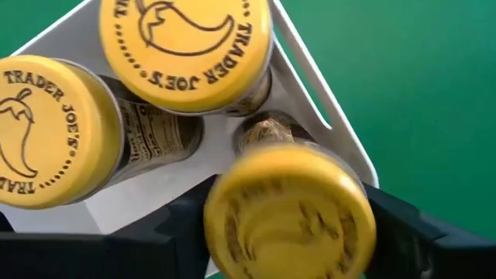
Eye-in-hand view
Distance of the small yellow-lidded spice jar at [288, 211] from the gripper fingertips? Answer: I'd put it at 40 mm.
